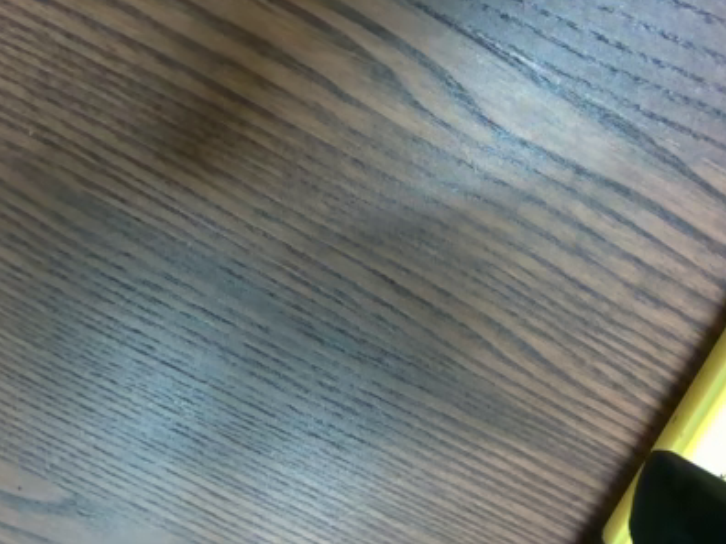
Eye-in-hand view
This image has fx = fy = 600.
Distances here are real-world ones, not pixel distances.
point-to-point distance the spot at (140, 376)–the spot at (492, 414)	97 mm
the spot at (514, 524) distance from lens	179 mm
est. distance the spot at (514, 524) to the spot at (668, 403)	54 mm
